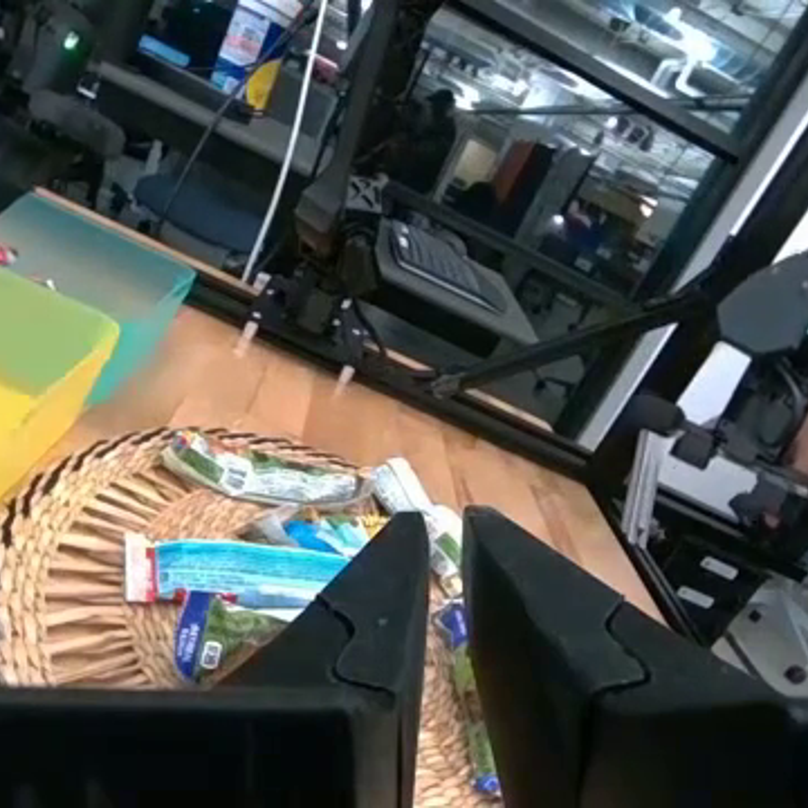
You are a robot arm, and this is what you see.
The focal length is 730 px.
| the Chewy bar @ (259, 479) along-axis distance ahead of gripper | 30.4 centimeters. |
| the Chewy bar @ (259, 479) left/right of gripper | Left. |
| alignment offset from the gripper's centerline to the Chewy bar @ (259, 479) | Left by 7.2 centimeters / down by 13.3 centimeters. |
